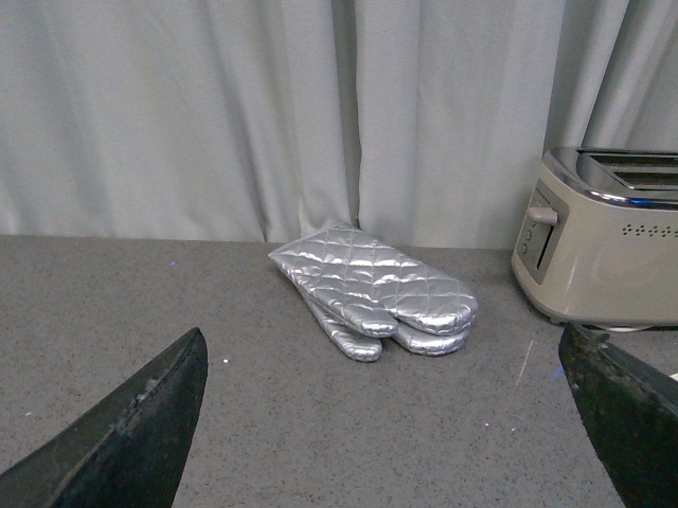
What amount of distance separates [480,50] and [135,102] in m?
0.464

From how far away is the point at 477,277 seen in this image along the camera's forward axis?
2.058 ft

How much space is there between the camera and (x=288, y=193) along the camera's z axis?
0.662 m

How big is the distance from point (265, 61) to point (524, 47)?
330mm

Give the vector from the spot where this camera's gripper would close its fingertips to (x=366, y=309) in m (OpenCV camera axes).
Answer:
(0.021, 0.038, 0.384)

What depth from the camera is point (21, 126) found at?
0.593 metres

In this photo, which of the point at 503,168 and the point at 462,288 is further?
the point at 503,168

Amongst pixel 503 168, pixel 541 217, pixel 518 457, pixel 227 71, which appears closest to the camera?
pixel 518 457

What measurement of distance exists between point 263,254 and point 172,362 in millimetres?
590

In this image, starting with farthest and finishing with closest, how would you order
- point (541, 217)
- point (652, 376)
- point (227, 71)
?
point (227, 71)
point (541, 217)
point (652, 376)

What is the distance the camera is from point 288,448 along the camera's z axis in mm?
383

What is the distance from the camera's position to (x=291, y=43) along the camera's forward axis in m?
0.513

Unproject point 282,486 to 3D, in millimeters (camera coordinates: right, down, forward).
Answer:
(-47, 190, 353)

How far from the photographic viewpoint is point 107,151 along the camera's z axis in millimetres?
616

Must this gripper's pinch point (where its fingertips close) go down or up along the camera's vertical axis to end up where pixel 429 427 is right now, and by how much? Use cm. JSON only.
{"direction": "down", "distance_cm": 14.3}

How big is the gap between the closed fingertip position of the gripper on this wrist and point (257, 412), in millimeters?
352

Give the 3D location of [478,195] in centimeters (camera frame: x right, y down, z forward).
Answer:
(21.3, -9.9, 64.4)

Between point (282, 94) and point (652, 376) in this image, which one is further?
point (282, 94)

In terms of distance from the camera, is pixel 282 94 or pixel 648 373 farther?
pixel 282 94

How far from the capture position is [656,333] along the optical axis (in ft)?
1.746

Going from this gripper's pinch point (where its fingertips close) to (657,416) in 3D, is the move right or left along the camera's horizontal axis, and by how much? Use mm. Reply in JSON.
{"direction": "right", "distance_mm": 44}

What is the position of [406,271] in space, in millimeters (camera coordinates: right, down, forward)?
(90, 15, 566)

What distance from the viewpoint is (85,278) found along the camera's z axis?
594 millimetres

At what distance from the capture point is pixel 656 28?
1.708 feet

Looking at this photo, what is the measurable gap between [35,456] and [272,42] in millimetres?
567

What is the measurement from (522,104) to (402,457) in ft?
1.530

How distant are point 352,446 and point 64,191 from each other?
580mm
